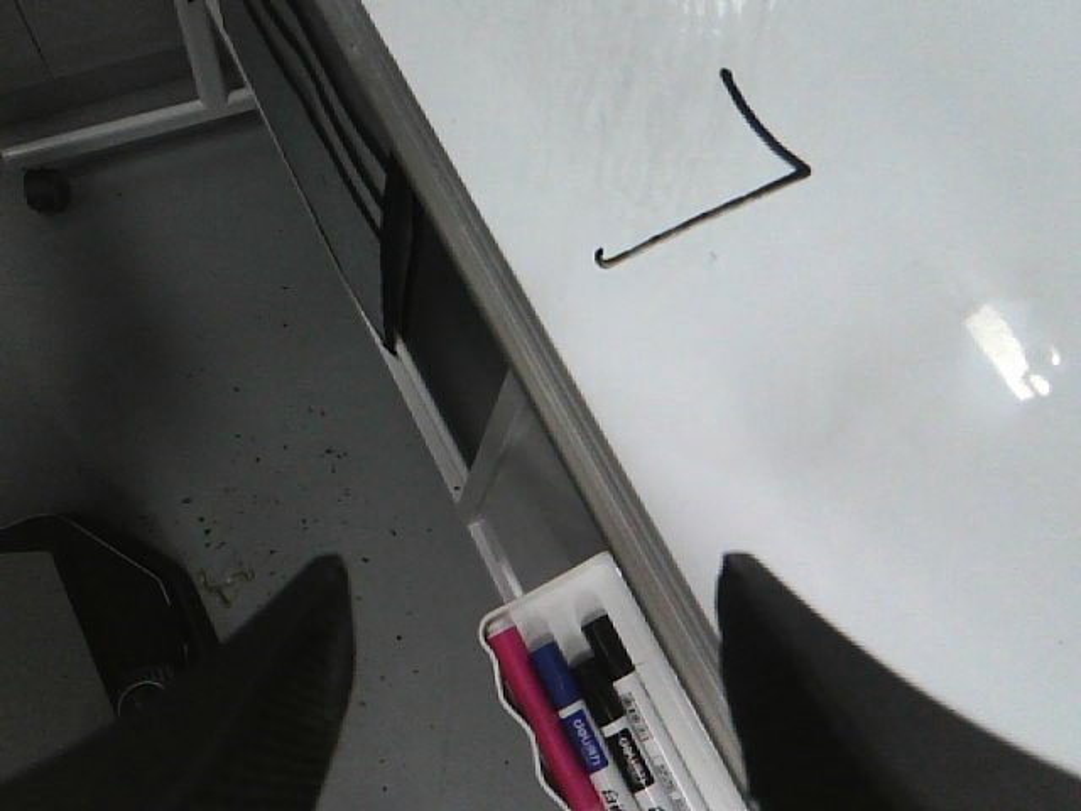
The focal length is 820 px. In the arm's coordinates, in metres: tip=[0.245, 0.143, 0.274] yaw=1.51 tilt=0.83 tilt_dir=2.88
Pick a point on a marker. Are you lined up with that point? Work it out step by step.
Marker: at (549, 663)
Going straight down, the gripper lands at: (380, 775)
Gap right in the image ≈ 0.064 m
Gap up in the image ≈ 0.034 m
Image right, in the arm's axes = (cos(yaw), sin(yaw)) = (cos(1.51), sin(1.51)) = (0.061, 0.998)
Image up, in the arm's axes = (-sin(yaw), cos(yaw)) = (-0.998, 0.061)
Move = gap right × image right + gap up × image up = 0.064 × (0.061, 0.998) + 0.034 × (-0.998, 0.061) = (-0.030, 0.066) m
New position = tip + move = (0.245, 0.143) + (-0.030, 0.066) = (0.215, 0.209) m
Length of the move = √((-0.030)² + 0.066²) = 0.072 m
Lined up (within 0.02 m)? 0.072 ≥ 0.02, so no
